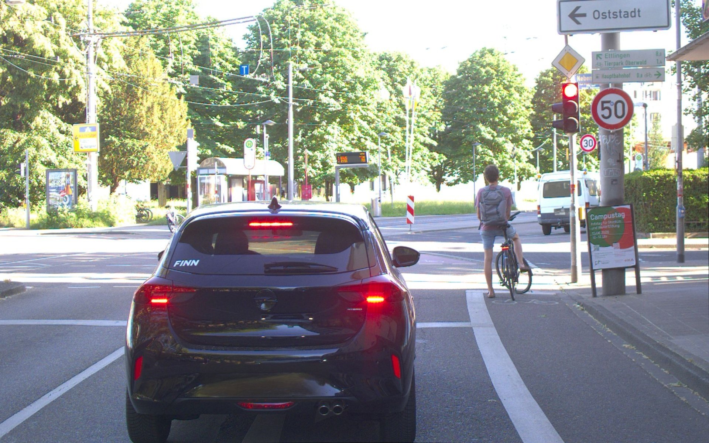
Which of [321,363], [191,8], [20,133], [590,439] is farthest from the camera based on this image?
[191,8]

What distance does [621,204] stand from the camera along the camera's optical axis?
3873 cm

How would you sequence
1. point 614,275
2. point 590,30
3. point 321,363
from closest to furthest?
point 321,363 → point 590,30 → point 614,275

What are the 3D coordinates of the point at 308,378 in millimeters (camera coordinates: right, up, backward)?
(-237, -878, -6924)

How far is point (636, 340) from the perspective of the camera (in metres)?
12.6

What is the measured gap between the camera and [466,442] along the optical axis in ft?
25.6

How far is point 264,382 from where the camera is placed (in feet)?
22.6

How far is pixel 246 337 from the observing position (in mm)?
6948

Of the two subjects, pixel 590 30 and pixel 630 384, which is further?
pixel 590 30

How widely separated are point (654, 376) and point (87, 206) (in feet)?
156

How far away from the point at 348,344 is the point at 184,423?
1.14 m

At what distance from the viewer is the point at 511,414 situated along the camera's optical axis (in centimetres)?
867

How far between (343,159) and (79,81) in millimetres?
22033

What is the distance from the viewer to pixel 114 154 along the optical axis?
64.4 m

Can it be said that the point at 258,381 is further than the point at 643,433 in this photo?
No

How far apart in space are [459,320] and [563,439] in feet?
22.9

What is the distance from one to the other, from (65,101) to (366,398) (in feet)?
181

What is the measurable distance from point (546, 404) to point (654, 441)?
1.38 meters

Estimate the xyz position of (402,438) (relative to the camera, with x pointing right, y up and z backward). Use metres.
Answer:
(0.29, -1.25, -7.21)

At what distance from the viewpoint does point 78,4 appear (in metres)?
60.6

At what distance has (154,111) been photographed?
62.4 metres

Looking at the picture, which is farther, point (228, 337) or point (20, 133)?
point (20, 133)

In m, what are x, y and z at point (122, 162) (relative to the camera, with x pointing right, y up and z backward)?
(-11.59, 2.72, -63.98)
